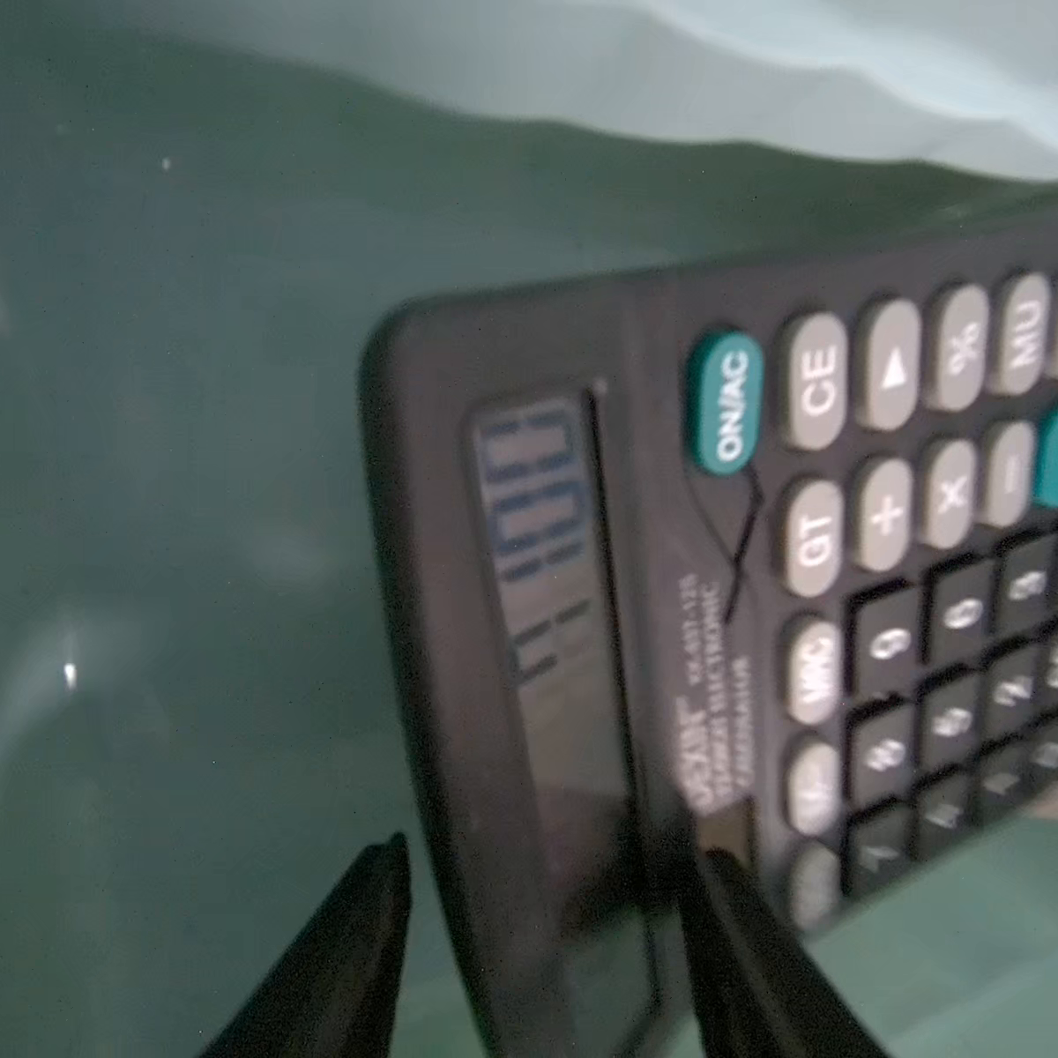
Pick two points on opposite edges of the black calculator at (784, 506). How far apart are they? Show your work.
Actual size: about 10.0 cm
Edge pixels: (741, 261), (855, 901)
Apparent size = sqrt((855 - 741)^2 + (901 - 261)^2) = 650 px
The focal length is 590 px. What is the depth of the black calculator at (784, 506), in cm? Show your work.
Distance = focal length * actual size / apparent size = 590 * 10.0 / 650 = 9.1 cm
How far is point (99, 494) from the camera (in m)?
0.090
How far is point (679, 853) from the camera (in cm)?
8.6
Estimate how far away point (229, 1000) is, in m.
0.121
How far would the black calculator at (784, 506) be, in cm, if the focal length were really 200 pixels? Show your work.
Distance = focal length * actual size / apparent size = 200 * 10.0 / 650 = 3.1 cm
